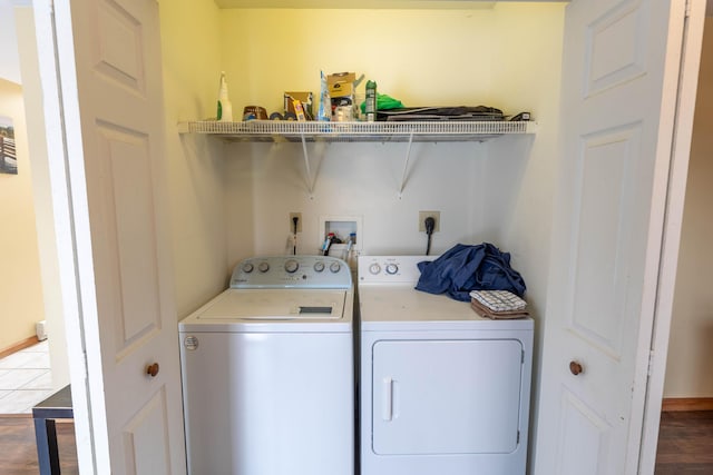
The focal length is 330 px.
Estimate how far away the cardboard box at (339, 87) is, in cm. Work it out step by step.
Opposite edges: (336, 72), (336, 103)
True size ≈ 16.9 cm
Size in the image = 103 - 72 = 31 px
Distance from the camera = focal length · true size / size in the image = 330 · 16.9 / 31 = 179.9 cm
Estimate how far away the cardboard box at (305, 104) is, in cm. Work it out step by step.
Opposite edges: (283, 105), (313, 105)
True size ≈ 17.3 cm
Size in the image = 313 - 283 = 30 px
Distance from the camera = focal length · true size / size in the image = 330 · 17.3 / 30 = 190.3 cm
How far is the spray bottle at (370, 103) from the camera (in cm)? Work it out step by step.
Opposite edges: (370, 80), (370, 121)
True size ≈ 21.2 cm
Size in the image = 121 - 80 = 41 px
Distance from the camera = focal length · true size / size in the image = 330 · 21.2 / 41 = 170.6 cm
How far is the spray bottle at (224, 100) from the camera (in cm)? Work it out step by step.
Opposite edges: (224, 72), (224, 121)
True size ≈ 25.5 cm
Size in the image = 121 - 72 = 49 px
Distance from the camera = focal length · true size / size in the image = 330 · 25.5 / 49 = 171.7 cm
